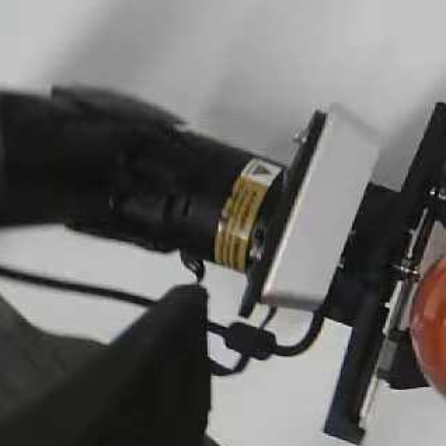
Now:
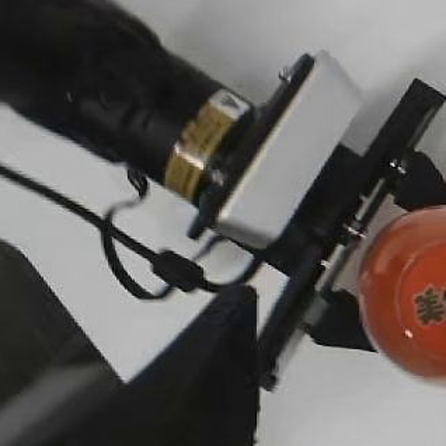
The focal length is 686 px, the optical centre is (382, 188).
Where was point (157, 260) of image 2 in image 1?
[229, 333]
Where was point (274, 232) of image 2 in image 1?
[320, 293]
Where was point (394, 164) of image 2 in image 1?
[434, 192]
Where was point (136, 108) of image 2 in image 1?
[174, 197]
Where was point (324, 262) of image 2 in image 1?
[386, 304]
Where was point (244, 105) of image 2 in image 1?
[276, 169]
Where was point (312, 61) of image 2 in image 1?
[323, 117]
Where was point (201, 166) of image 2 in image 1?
[245, 237]
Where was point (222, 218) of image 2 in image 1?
[266, 291]
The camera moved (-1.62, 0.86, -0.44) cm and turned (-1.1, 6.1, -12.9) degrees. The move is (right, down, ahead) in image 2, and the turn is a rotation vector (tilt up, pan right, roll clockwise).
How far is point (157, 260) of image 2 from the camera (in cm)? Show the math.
In image 1: (229, 333)
Lens distortion: small
With the camera's turn undone = (229, 333) rotated by (1.1, -6.1, 12.9) degrees = (123, 277)
Disparity in x = 123 - 157 = -34 px
Pixels from centre = 123 - 382 = -259 px
Depth = (focal length · move right - pixels from centre · move ahead) / disparity = (686 · (-1.62) - (-259) · (-0.44)) / (-34) = (-1111.32 - 113.96) / (-34) = -1225.28 / (-34) = 36.0 cm
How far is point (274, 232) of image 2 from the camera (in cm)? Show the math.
In image 1: (320, 293)
Lens distortion: small
With the camera's turn undone = (320, 293) rotated by (1.1, -6.1, 12.9) degrees = (225, 256)
Disparity in x = 225 - 274 = -49 px
Pixels from centre = 225 - 382 = -157 px
Depth = (focal length · move right - pixels from centre · move ahead) / disparity = (686 · (-1.62) - (-157) · (-0.44)) / (-49) = (-1111.32 - 69.08) / (-49) = -1180.4 / (-49) = 24.1 cm
